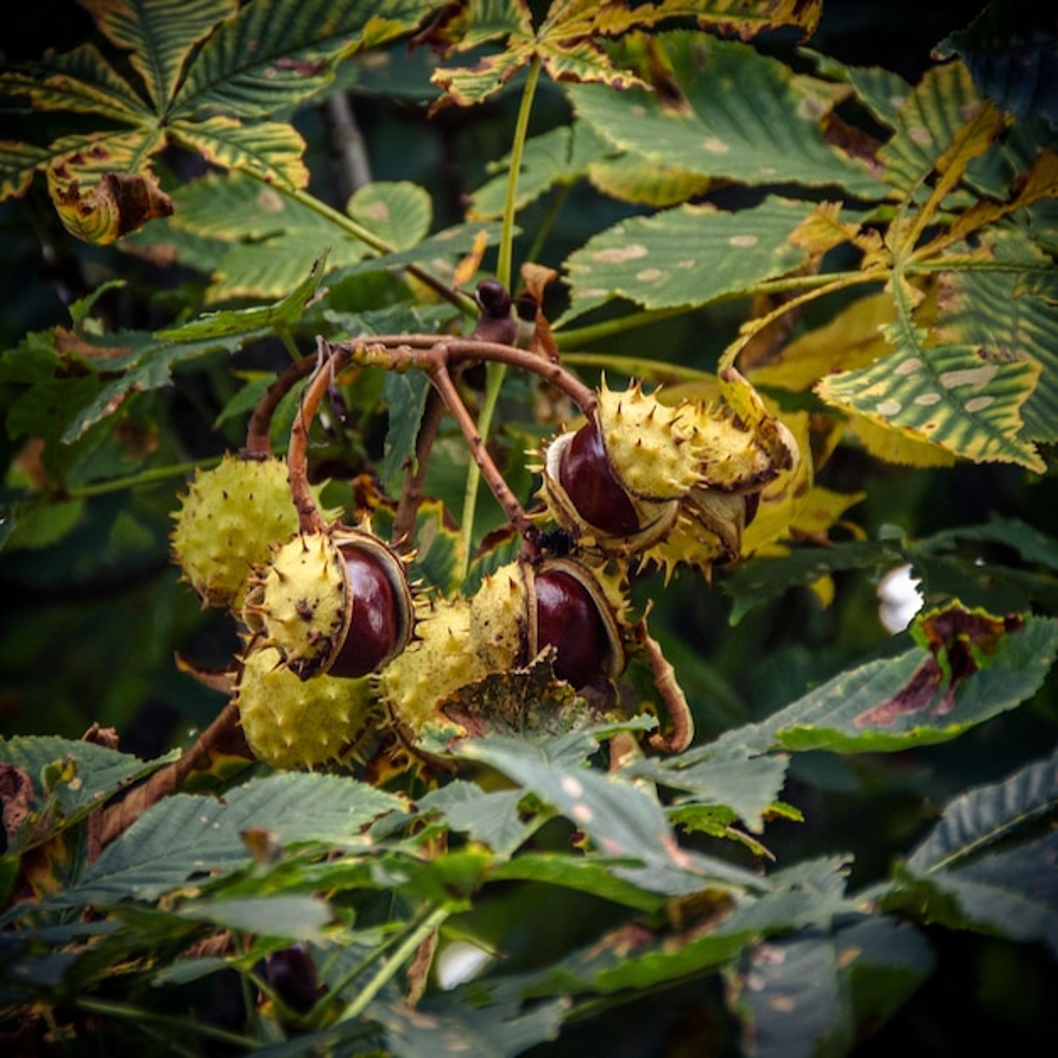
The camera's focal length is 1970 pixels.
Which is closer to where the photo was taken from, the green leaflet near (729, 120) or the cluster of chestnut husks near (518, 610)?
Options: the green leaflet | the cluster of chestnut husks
the cluster of chestnut husks
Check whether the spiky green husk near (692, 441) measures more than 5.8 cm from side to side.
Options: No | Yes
No
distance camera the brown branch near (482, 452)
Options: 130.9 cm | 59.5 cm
59.5 cm
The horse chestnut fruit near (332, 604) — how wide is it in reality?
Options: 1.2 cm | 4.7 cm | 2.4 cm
4.7 cm
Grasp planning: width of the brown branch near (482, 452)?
0.5 cm
